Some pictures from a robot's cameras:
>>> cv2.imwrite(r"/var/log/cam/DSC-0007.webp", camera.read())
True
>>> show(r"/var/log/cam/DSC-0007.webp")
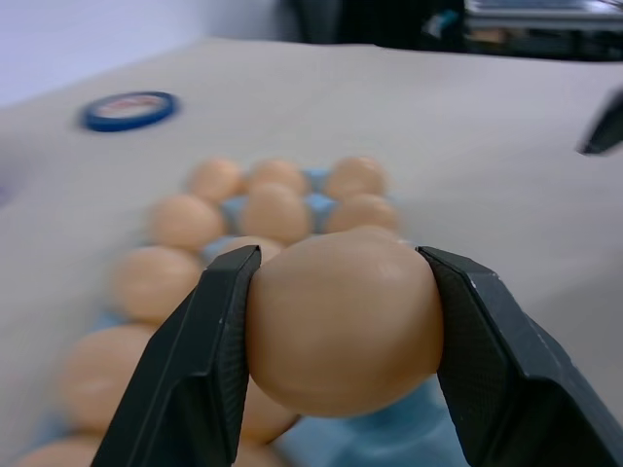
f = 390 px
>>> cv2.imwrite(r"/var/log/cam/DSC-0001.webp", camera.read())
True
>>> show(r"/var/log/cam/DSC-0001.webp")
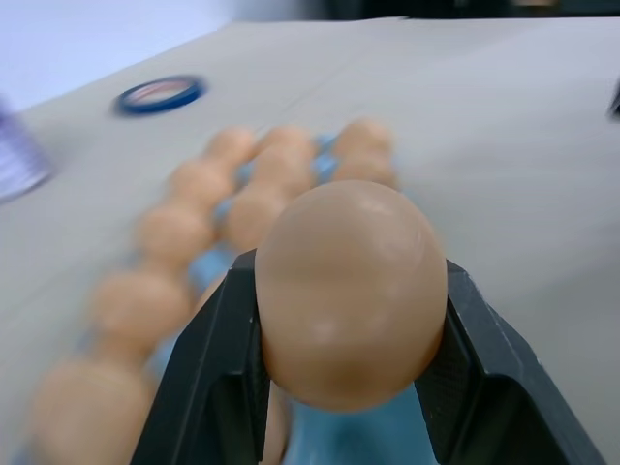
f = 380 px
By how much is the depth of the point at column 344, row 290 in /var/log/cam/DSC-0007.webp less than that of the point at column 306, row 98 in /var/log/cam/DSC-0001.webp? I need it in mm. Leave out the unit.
351
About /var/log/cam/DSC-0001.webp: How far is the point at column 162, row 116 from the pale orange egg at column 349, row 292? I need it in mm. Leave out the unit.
451
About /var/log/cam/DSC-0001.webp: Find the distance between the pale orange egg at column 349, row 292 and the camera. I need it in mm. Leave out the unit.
65
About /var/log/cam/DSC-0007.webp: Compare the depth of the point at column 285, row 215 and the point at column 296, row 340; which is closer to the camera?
point at column 296, row 340
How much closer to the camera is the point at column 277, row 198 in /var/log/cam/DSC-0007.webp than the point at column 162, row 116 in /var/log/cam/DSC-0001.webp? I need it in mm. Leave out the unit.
225
